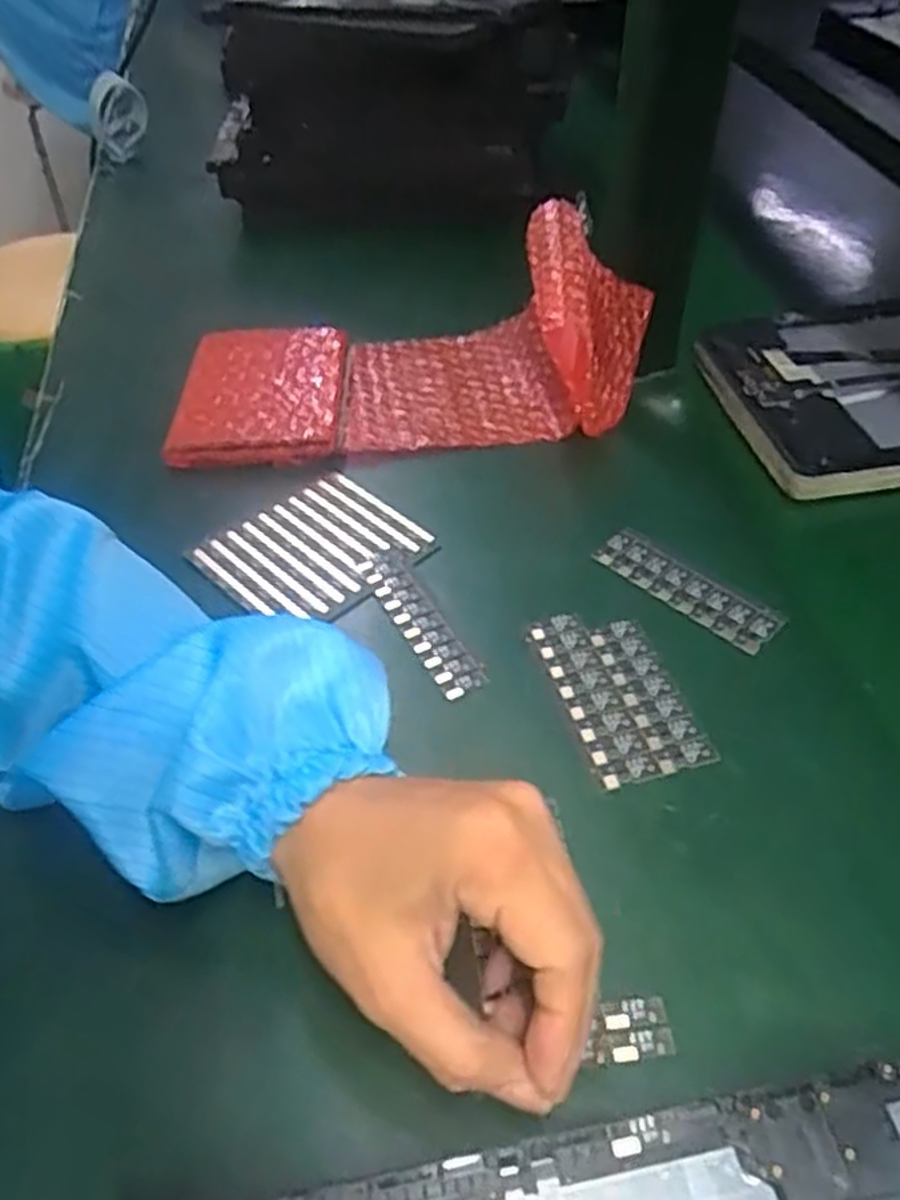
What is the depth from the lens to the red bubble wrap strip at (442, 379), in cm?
52.7
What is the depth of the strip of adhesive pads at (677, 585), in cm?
43.9
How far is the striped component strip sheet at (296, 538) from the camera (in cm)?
46.1
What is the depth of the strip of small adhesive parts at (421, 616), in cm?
42.8
